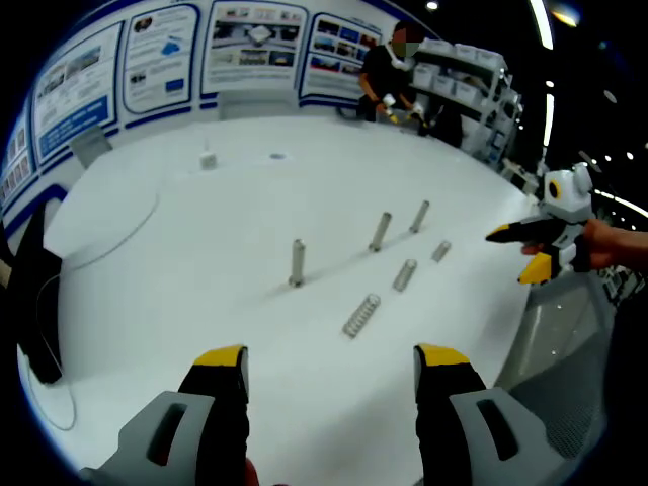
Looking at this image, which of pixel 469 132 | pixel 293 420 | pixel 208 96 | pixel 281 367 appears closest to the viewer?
pixel 293 420

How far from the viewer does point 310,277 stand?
23.9 cm

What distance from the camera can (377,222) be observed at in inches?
13.44

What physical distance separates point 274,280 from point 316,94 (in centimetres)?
241.1

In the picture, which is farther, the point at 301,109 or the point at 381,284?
the point at 301,109

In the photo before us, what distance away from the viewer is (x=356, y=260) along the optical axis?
10.65 inches

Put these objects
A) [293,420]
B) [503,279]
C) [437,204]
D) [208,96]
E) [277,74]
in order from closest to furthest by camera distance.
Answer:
[293,420]
[503,279]
[437,204]
[208,96]
[277,74]

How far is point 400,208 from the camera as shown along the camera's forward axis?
39.4cm

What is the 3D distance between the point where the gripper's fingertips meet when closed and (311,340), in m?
0.076

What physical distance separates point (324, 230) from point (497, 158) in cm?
358.4

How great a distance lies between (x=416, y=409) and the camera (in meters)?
0.142

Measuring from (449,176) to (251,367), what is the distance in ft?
2.620

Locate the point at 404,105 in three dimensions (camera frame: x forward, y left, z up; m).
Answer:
(1.245, -0.560, 1.036)

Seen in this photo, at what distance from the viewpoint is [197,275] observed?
0.687ft

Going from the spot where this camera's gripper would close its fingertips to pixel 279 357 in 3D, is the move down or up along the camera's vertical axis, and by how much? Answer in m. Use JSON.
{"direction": "down", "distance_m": 0.037}

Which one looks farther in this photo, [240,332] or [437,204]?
[437,204]

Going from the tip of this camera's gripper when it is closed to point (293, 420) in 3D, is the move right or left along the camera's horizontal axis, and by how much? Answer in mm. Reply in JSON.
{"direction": "left", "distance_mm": 31}

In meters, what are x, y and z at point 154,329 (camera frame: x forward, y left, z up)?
(0.151, 0.172, -0.081)

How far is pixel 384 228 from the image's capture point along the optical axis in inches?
10.29

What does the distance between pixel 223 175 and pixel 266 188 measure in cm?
11.2

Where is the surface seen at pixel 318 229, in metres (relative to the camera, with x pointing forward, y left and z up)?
(0.303, 0.013, 0.026)

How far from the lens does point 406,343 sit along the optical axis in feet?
0.636

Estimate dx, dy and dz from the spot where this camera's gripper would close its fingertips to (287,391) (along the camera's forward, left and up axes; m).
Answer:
(0.030, 0.037, -0.059)

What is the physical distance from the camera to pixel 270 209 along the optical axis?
0.321 meters

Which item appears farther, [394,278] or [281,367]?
[394,278]

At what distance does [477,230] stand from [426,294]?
0.930 ft

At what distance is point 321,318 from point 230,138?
63.2 cm
